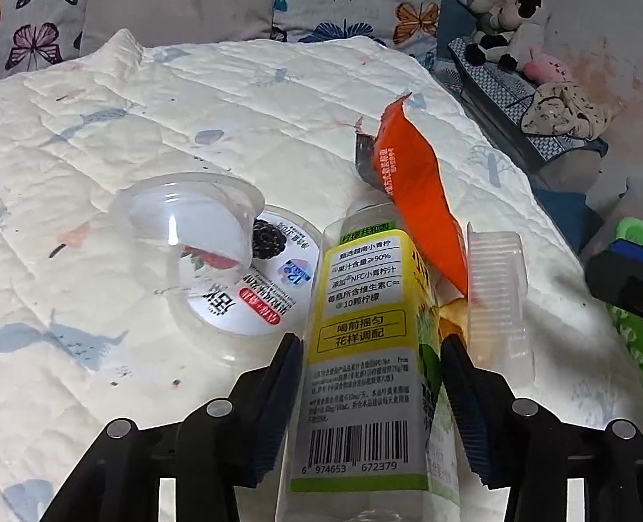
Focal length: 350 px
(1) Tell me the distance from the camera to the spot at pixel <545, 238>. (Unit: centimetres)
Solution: About 25.5 centimeters.
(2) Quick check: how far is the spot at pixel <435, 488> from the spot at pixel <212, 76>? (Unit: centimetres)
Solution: About 37.6 centimeters.
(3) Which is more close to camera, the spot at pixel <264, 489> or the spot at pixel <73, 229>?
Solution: The spot at pixel <264, 489>.
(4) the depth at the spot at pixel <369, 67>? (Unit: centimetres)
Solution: About 39.0 centimeters.
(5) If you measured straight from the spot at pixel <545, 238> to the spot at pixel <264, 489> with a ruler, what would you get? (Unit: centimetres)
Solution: About 27.8 centimeters.
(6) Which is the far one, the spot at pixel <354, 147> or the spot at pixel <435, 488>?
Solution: The spot at pixel <354, 147>.
